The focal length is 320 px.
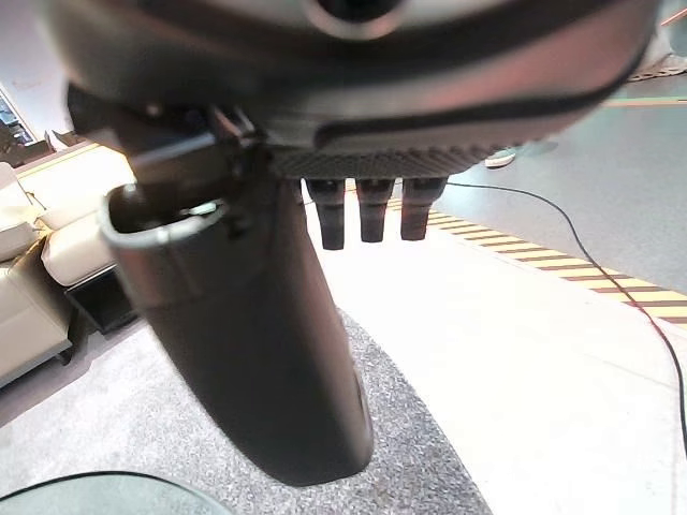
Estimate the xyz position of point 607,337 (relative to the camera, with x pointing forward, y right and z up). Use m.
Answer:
(0.630, 0.513, -0.135)

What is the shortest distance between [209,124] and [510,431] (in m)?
0.621

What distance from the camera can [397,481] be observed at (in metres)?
0.496

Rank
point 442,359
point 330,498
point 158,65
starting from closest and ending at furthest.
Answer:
point 158,65, point 330,498, point 442,359

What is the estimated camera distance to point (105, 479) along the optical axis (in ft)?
0.636

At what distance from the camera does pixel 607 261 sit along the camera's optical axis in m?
0.829

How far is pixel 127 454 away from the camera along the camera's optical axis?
722mm

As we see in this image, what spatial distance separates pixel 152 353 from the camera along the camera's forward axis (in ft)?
3.438

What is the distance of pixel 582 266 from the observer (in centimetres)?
83.0

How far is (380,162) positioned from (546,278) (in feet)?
3.015

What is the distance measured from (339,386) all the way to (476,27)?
6.4 cm

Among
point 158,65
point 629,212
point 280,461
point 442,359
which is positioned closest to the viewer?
point 158,65

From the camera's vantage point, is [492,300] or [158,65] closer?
[158,65]

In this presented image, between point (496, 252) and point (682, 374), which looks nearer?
point (682, 374)

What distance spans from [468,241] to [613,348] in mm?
528

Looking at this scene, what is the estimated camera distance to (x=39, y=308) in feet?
3.477

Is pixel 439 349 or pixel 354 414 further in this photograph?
pixel 439 349

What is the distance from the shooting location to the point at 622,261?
81.7 centimetres

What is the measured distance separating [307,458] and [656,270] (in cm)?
101.8

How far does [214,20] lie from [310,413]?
0.064 metres

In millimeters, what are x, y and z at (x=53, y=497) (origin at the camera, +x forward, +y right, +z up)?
(187, -170, -135)

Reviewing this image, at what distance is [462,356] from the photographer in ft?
2.220

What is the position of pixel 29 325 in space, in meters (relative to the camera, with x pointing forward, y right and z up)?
(1.048, -1.014, -0.187)
